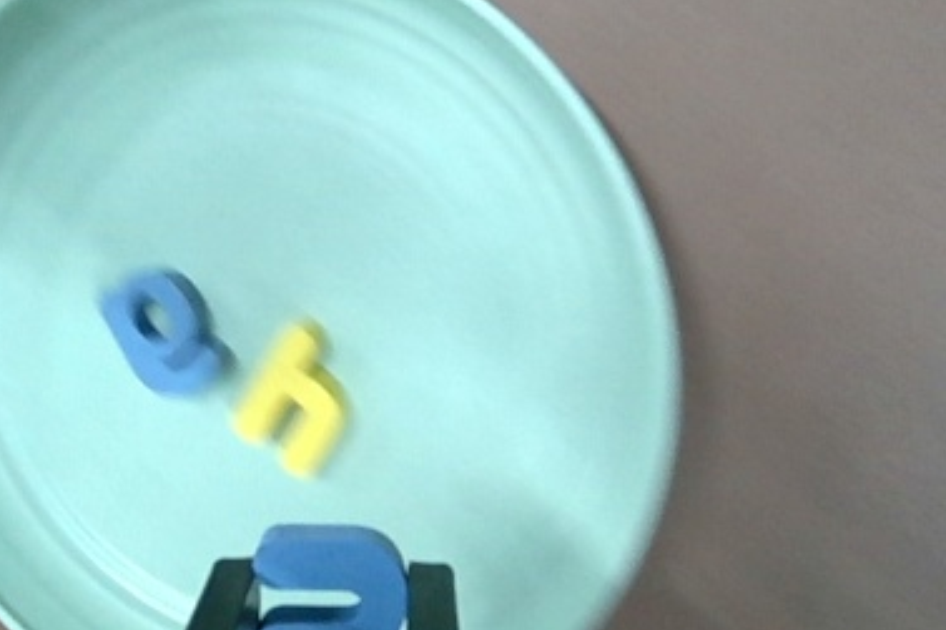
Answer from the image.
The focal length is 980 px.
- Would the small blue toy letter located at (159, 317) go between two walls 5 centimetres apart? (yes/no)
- Yes
